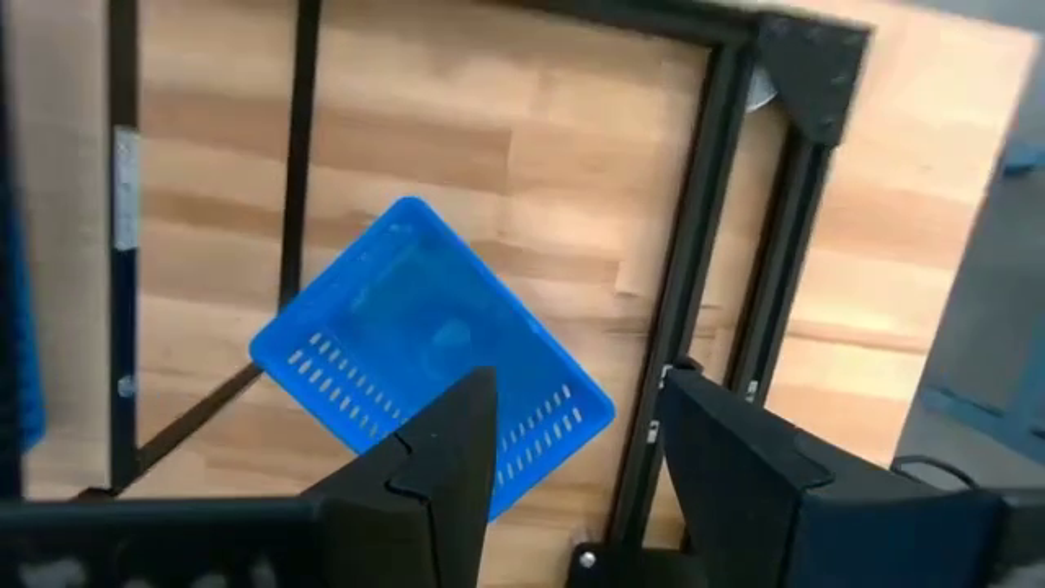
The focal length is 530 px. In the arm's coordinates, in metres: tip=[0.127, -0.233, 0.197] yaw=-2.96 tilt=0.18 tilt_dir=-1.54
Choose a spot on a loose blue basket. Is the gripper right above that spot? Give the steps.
Loose blue basket: pixel (428, 350)
Going straight down, the gripper lands at: (538, 262)
Gap right in the image ≈ -0.067 m
Gap up in the image ≈ -0.054 m
Image right, in the arm's axes = (cos(yaw), sin(yaw)) = (cos(-2.96), sin(-2.96)) = (-0.984, -0.181)
Image up, in the arm's axes = (-sin(yaw), cos(yaw)) = (0.181, -0.984)
Move = gap right · image right + gap up · image up = -0.067 · (-0.984, -0.181) + (-0.054) · (0.181, -0.984) = (0.056, 0.065) m
Target = tip + move = (0.127, -0.233) + (0.056, 0.065) = (0.183, -0.168) m
Length of the move = √(0.056² + 0.065²) = 0.086 m
Lined up (within 0.02 m)? 0.086 ≥ 0.02, so no
